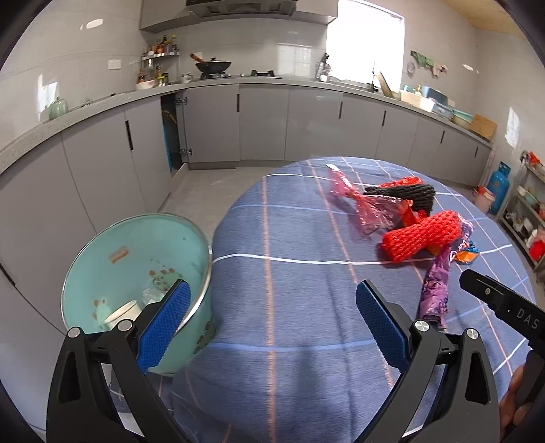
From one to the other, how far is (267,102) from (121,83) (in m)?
1.266

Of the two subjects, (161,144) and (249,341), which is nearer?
(249,341)

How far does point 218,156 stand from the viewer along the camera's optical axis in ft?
5.538

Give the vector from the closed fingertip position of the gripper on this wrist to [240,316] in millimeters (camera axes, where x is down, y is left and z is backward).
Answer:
(35, 24, -16)

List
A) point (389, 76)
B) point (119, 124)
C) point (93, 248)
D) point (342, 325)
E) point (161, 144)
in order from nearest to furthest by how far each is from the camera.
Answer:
point (342, 325) < point (93, 248) < point (119, 124) < point (161, 144) < point (389, 76)

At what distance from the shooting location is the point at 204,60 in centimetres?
153.2

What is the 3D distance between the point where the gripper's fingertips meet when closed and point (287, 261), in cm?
7.7

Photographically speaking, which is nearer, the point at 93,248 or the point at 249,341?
the point at 249,341

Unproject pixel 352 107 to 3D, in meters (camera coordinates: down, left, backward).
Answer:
(-0.957, -0.657, -1.452)

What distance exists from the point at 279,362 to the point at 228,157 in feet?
5.742

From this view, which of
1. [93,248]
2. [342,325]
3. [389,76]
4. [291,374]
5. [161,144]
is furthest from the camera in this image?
[389,76]

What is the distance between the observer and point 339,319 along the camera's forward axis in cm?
15.7

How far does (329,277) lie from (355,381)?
0.104m

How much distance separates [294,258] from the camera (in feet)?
0.691

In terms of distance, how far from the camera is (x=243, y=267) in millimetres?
190

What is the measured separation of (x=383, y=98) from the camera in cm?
137.9

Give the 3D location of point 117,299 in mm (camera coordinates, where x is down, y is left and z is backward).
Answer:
(127, 265, -269)

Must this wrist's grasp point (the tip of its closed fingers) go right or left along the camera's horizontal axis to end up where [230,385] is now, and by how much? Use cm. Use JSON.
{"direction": "left", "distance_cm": 2.9}

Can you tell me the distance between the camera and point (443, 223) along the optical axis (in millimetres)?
191

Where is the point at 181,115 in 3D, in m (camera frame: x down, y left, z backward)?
(-0.875, 0.735, -1.420)

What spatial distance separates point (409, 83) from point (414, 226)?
2.633 m

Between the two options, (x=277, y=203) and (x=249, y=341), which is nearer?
(x=249, y=341)

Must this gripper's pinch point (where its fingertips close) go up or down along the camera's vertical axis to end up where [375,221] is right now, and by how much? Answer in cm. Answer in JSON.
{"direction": "up", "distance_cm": 3.8}

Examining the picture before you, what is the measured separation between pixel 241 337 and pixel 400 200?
0.803ft

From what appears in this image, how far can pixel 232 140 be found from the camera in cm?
160.9

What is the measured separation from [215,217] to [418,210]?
114.8 cm

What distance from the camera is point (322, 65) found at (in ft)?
5.333
